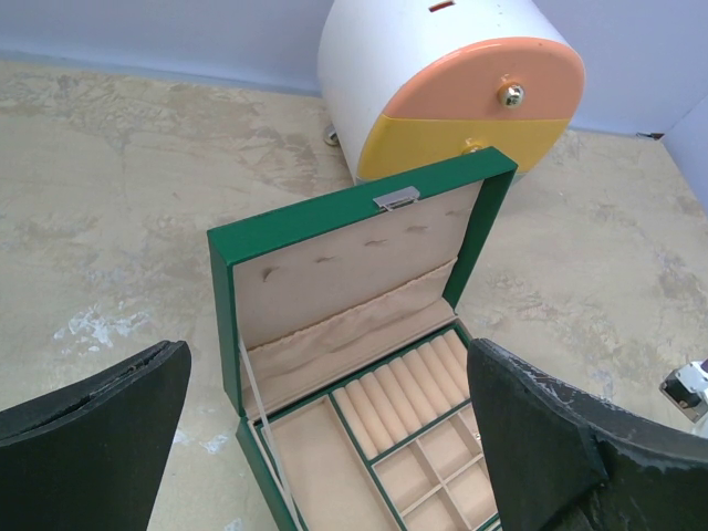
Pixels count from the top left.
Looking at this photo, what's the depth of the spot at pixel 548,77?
About 425 mm.
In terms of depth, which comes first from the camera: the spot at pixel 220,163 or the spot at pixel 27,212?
The spot at pixel 27,212.
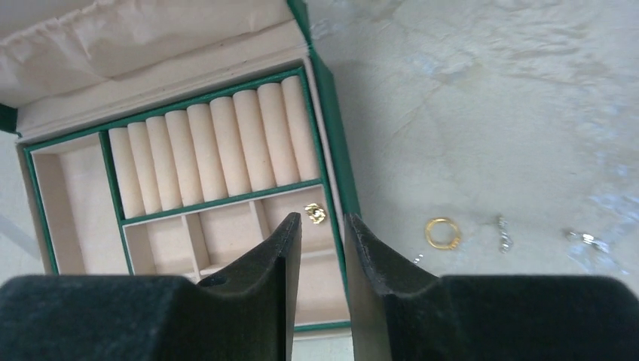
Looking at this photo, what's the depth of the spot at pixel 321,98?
About 187 mm.
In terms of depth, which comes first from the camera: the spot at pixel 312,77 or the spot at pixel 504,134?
The spot at pixel 312,77.
